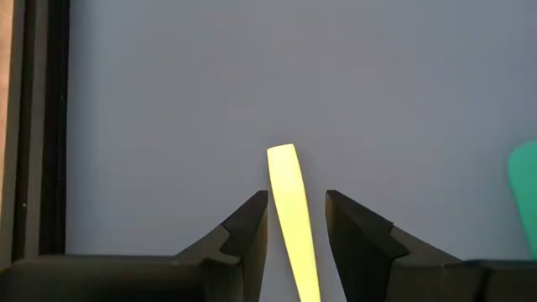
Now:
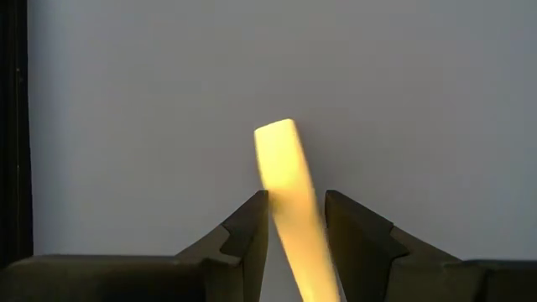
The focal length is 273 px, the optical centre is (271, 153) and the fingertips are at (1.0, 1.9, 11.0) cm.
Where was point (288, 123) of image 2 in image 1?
[290, 147]
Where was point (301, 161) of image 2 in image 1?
[299, 176]
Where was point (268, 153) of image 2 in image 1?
[276, 169]
